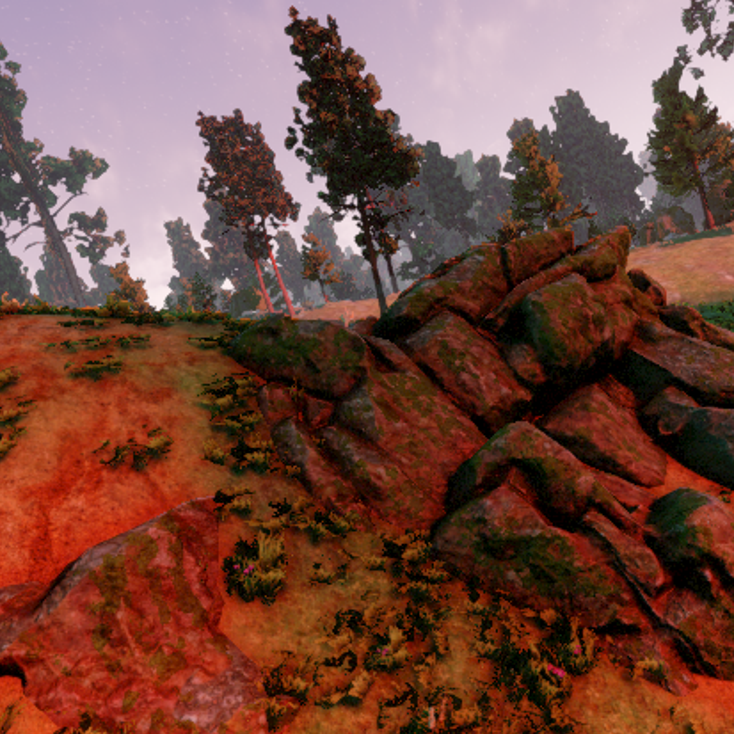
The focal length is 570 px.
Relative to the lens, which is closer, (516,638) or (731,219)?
(516,638)

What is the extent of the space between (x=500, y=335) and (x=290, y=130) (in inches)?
1405

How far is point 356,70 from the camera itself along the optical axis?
4010cm

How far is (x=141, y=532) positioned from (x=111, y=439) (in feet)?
5.52

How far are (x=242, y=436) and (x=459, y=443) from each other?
3099 mm

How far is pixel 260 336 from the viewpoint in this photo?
941cm

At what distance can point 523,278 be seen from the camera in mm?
11511

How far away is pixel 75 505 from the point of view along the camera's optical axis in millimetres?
6353

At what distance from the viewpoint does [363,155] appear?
4435 cm

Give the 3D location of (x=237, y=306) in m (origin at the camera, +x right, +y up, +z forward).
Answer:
(-17.63, 8.13, 83.00)

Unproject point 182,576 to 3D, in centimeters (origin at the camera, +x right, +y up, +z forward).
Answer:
(-183, -212, 583)

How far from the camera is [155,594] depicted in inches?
218

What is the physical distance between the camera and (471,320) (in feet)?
34.7

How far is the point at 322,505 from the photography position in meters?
7.25

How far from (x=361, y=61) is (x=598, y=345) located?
37.6 m

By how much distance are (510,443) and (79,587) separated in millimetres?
4984

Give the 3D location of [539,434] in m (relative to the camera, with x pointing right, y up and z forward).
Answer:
(2.30, -0.90, 7.28)

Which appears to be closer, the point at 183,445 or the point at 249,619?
the point at 249,619

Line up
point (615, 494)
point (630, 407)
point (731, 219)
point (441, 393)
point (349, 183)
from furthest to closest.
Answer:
point (731, 219) > point (349, 183) > point (630, 407) > point (441, 393) > point (615, 494)

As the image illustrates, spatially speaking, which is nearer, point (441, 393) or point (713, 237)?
point (441, 393)

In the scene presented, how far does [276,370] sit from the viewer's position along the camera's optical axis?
30.0 feet

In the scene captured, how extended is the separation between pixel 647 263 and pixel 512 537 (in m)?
45.3

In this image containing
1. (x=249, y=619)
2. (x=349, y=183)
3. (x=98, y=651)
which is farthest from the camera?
(x=349, y=183)
